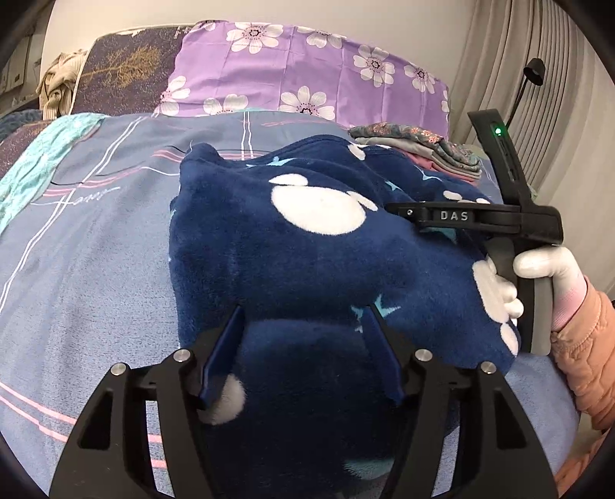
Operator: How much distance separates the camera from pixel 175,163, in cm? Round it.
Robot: 26
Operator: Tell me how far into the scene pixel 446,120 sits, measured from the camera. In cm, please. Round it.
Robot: 103
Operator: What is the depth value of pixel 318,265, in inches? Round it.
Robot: 4
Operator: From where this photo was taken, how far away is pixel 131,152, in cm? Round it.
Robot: 33
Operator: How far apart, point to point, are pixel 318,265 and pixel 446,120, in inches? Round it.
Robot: 57
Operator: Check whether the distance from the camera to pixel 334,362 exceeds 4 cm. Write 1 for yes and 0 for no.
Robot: 1
